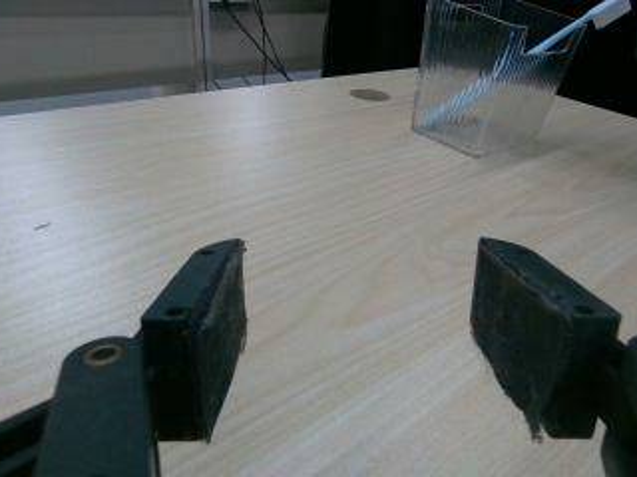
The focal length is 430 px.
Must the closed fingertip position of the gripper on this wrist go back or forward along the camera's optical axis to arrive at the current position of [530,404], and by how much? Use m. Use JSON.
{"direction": "back", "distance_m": 0.035}

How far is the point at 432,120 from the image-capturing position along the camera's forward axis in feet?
1.271

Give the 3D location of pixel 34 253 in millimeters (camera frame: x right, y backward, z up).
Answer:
(-144, -220, -8)

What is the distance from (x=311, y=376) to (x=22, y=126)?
0.332m

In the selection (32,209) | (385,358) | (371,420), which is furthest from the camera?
(32,209)

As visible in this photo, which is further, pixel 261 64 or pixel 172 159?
pixel 261 64

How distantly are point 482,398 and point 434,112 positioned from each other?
11.09 inches

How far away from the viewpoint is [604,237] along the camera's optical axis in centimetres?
27.4

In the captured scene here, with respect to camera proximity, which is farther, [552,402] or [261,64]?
[261,64]

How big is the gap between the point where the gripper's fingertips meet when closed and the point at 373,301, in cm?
9.9

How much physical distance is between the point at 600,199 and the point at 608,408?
31.0cm

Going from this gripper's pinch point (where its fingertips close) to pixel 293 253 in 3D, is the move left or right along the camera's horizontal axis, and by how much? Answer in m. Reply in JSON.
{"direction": "left", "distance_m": 0.025}

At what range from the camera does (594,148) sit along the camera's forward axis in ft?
1.358

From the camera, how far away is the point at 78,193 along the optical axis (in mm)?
271

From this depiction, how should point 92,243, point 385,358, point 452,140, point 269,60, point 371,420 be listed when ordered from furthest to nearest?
1. point 269,60
2. point 452,140
3. point 92,243
4. point 385,358
5. point 371,420

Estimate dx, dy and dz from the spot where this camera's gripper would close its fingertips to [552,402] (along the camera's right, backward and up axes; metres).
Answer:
(0.028, 0.041, -0.020)

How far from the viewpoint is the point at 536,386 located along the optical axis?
0.076 metres

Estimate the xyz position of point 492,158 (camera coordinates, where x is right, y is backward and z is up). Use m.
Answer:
(0.151, -0.371, 0.070)

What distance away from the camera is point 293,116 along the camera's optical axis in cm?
42.4

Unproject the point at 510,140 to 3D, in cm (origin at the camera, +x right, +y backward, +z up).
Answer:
(17.1, -38.0, 8.8)

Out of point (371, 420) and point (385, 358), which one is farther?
point (385, 358)

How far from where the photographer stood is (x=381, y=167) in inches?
13.25

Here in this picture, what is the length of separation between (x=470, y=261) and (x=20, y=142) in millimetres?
332

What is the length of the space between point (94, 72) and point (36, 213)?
133.3 cm

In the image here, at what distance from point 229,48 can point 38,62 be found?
61.8 cm

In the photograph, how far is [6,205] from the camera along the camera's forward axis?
255 mm

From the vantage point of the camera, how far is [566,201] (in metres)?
0.313
